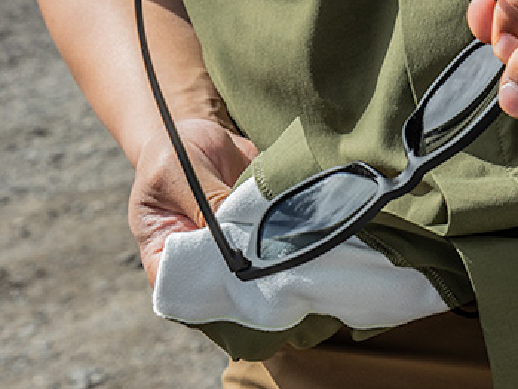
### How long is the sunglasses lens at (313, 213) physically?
That's around 5.3 cm.

